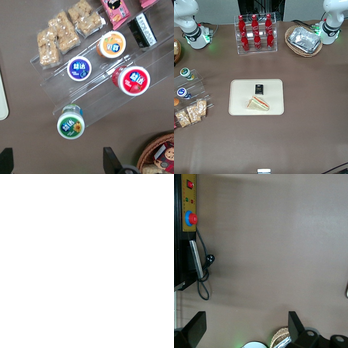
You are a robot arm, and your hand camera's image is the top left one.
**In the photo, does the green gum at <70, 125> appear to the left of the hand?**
No

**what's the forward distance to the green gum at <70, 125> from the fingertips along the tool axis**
146 millimeters

